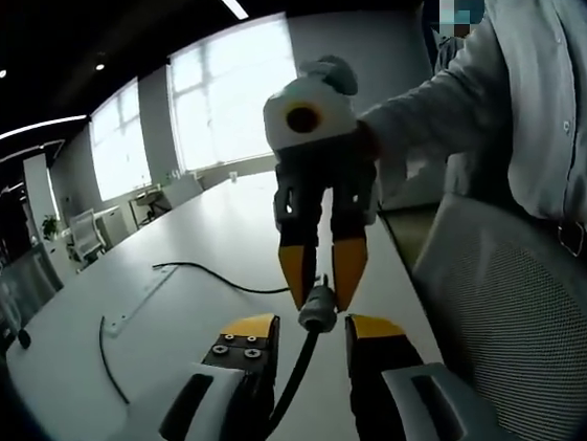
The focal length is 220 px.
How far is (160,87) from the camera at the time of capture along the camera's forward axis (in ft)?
7.715

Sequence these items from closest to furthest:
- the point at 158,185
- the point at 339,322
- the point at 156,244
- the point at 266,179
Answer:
the point at 339,322
the point at 156,244
the point at 266,179
the point at 158,185

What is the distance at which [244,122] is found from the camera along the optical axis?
2361 millimetres

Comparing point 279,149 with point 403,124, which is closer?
point 279,149

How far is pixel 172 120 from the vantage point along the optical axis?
249.9 cm

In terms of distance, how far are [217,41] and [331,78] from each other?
305.8 centimetres

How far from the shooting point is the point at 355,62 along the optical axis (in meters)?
1.786

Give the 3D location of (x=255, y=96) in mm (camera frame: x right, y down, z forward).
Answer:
(-454, -1398, 2222)

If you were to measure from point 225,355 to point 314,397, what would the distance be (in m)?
0.202

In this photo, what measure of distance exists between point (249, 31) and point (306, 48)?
820 mm

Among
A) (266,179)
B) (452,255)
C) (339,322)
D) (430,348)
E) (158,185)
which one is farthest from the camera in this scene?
(158,185)

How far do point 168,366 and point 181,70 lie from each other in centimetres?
332.7

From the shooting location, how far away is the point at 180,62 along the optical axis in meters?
2.213

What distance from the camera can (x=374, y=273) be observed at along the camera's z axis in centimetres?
39.8

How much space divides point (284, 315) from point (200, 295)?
0.203 meters

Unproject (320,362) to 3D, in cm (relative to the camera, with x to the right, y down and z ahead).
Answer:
(3.1, 18.5, 24.4)

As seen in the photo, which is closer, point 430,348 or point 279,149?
point 279,149

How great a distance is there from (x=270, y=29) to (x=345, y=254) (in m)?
2.868

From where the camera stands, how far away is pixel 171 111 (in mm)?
2459

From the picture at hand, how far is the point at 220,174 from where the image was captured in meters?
2.619

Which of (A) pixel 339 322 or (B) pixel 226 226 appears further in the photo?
(B) pixel 226 226

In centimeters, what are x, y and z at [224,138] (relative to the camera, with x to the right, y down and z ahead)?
(-85.9, -98.8, 249.1)

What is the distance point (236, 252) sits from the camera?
23.41 inches
